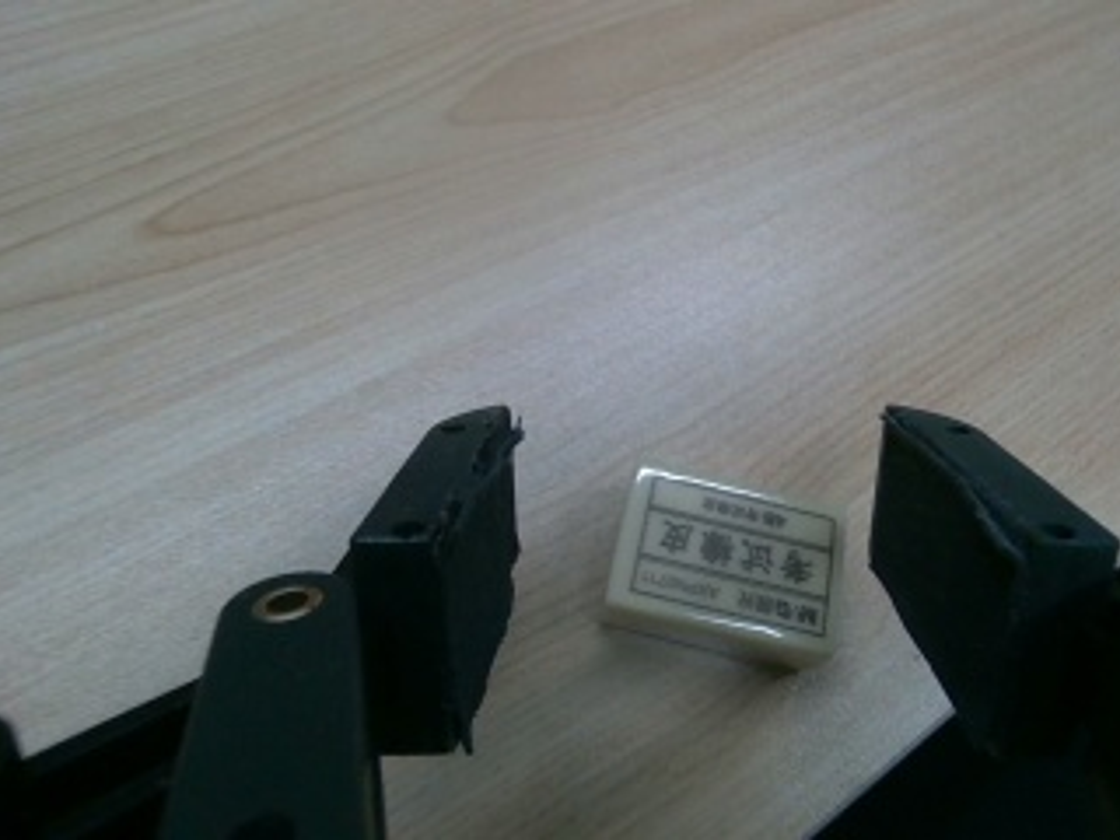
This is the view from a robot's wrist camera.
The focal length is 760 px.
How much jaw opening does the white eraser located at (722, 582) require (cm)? roughly 2cm
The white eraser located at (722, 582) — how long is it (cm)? roughly 3cm
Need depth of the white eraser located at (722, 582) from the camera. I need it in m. roughly 0.11m
